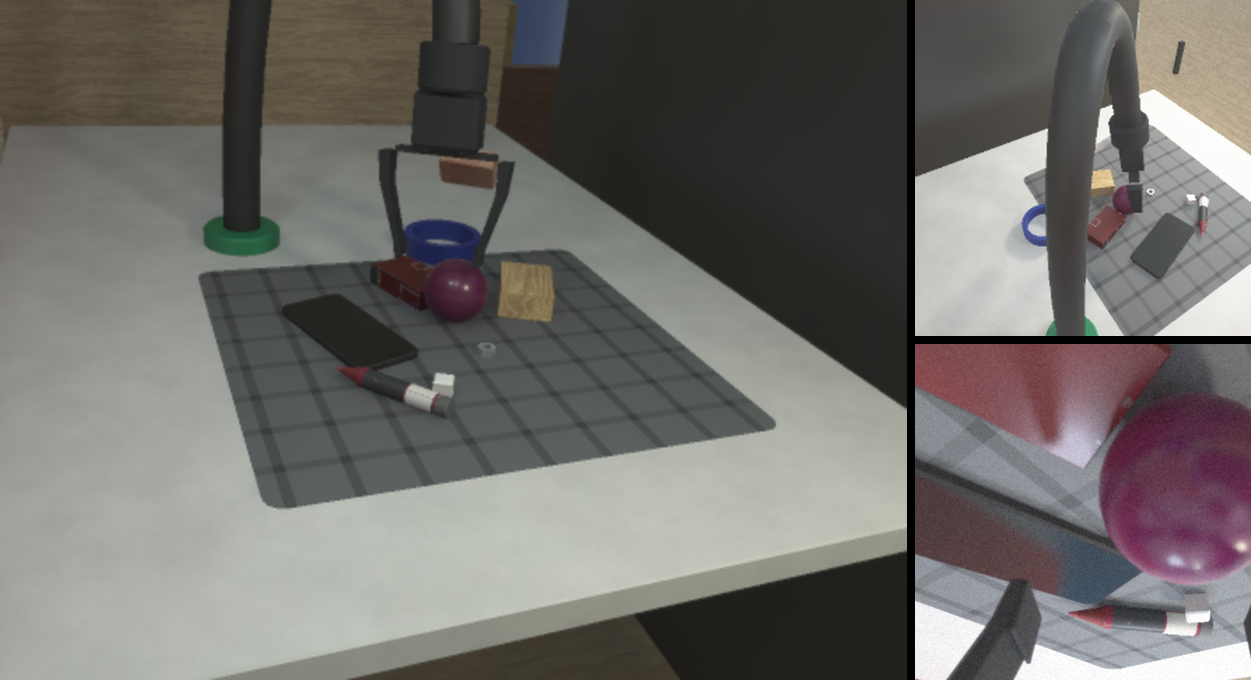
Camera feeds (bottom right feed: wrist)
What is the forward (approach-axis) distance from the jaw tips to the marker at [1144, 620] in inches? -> 3.2 inches
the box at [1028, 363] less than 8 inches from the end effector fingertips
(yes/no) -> yes
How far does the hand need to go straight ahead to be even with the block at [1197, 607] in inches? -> 3.1 inches
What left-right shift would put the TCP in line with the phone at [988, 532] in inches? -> left 3.3 inches
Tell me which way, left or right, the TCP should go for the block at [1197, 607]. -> right
